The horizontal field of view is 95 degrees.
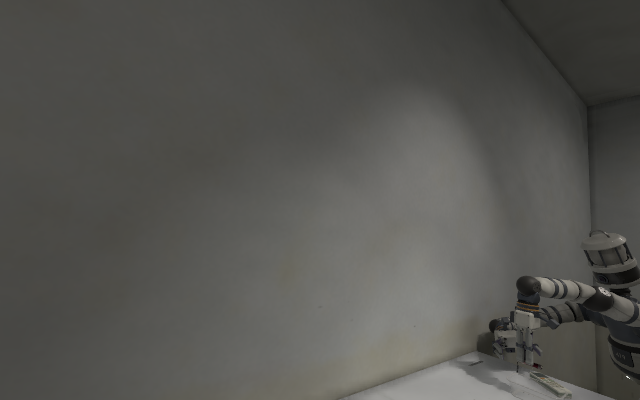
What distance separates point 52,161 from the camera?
1.684 ft

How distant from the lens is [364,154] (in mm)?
984

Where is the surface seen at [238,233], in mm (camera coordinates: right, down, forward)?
(-197, 81, 708)

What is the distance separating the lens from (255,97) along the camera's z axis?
2.473 feet

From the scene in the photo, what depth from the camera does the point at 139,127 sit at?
1.953 feet

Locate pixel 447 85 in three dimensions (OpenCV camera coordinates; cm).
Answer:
(58.0, -52.1, 133.1)

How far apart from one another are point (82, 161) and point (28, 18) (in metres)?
0.253

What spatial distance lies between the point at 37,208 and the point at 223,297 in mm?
379

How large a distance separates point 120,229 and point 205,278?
19.7cm

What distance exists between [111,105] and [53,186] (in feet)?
0.592

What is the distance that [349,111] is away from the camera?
952mm

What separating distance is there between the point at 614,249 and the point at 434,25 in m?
1.188

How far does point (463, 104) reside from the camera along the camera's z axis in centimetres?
141.2

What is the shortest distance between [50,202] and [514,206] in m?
2.011

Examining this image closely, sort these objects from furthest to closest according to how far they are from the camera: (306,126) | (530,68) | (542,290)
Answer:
(530,68) → (542,290) → (306,126)

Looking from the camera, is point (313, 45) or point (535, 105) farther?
point (535, 105)

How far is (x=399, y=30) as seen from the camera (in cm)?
113.6

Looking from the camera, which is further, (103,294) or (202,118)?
(202,118)

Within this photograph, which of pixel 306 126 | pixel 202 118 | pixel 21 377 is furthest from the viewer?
pixel 306 126

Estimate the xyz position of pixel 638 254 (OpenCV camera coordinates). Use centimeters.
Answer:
(273.4, 46.8, 251.4)

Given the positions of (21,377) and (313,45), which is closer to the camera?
(21,377)

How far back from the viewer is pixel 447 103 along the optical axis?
4.341 ft

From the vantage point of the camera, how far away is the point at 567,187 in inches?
93.81
